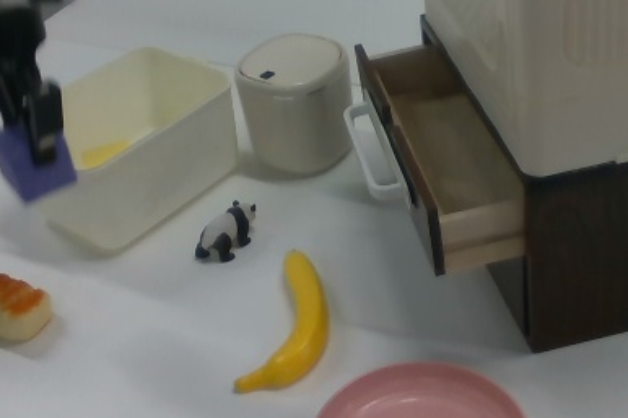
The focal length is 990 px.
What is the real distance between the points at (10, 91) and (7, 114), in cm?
7.3
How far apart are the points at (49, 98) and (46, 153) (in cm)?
7.7
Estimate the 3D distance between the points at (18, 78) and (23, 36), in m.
0.041
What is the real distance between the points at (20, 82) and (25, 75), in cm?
0.7
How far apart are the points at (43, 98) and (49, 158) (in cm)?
8.7
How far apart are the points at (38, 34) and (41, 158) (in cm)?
12.7
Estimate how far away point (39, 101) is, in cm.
90.0
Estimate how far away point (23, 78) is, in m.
0.910
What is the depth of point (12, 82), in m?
0.925
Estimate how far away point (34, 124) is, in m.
0.921
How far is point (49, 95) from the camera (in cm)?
90.5
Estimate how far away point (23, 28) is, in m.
0.894
